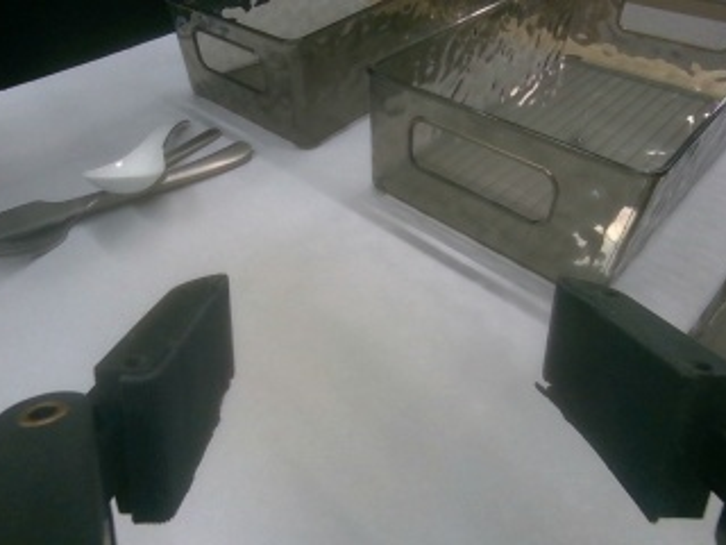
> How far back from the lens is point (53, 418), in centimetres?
about 6 centimetres
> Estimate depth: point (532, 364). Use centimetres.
about 22 centimetres
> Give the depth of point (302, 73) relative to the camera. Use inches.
about 12 inches
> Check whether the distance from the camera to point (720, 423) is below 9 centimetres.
yes
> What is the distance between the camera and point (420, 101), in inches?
about 10 inches
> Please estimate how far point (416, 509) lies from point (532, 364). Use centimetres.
about 8 centimetres
